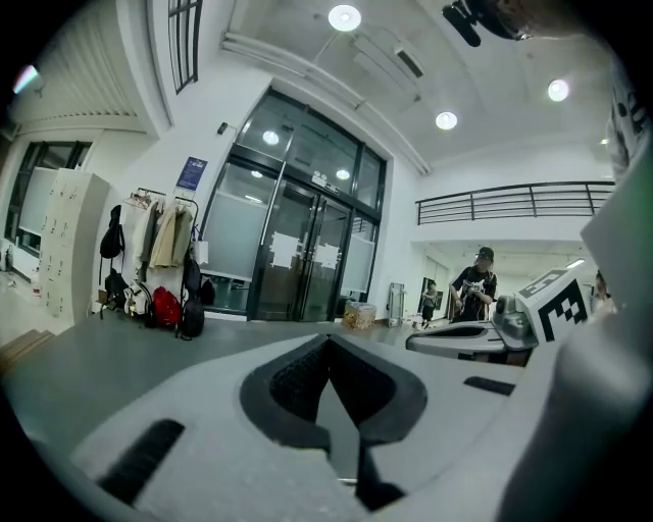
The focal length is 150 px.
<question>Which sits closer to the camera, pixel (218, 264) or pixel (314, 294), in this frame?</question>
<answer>pixel (218, 264)</answer>
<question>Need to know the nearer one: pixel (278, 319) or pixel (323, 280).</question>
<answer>pixel (278, 319)</answer>
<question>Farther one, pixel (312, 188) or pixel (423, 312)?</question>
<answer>pixel (423, 312)</answer>
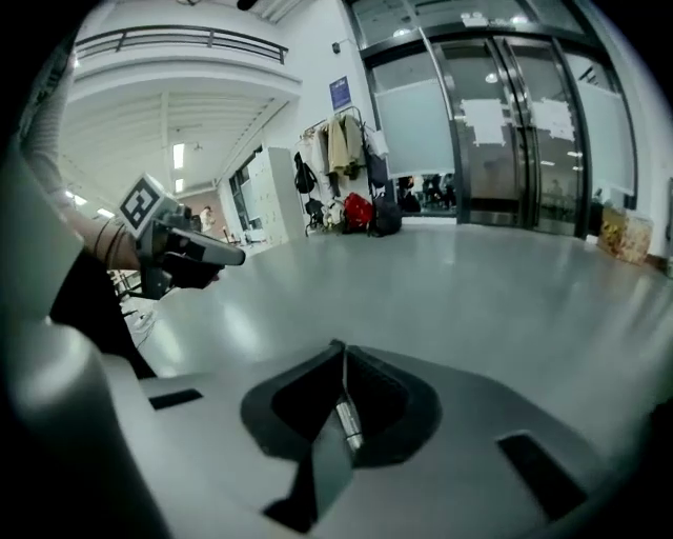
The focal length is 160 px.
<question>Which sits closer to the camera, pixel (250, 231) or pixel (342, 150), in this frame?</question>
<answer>pixel (342, 150)</answer>
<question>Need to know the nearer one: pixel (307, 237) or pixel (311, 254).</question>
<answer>pixel (311, 254)</answer>
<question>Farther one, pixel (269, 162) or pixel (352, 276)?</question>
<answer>pixel (269, 162)</answer>
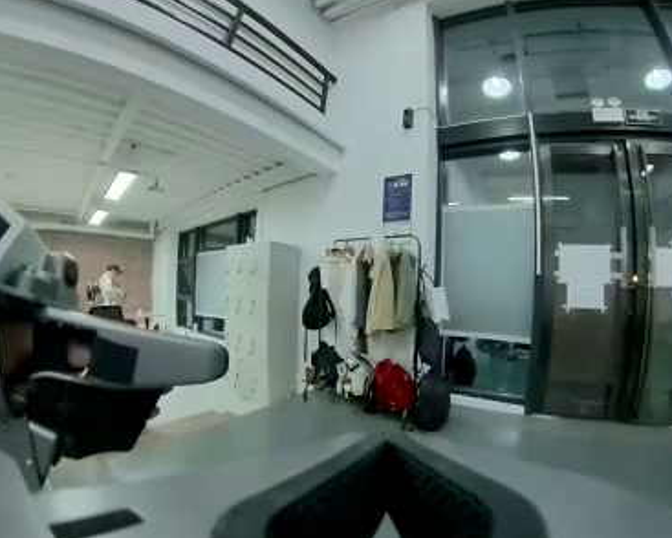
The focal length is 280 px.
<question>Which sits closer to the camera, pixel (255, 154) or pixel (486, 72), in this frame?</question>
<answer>pixel (486, 72)</answer>
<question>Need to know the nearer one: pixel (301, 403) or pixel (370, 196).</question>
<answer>pixel (301, 403)</answer>
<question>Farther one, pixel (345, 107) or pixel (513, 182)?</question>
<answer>pixel (345, 107)</answer>
